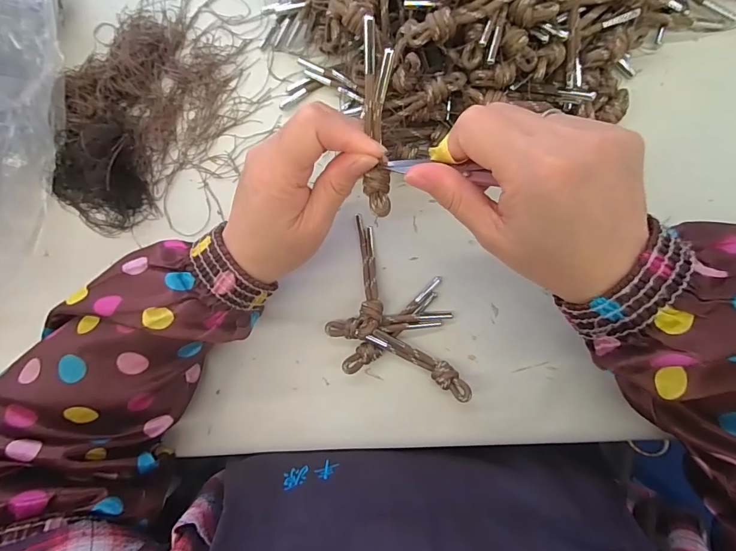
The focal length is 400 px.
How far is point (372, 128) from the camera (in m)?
0.203
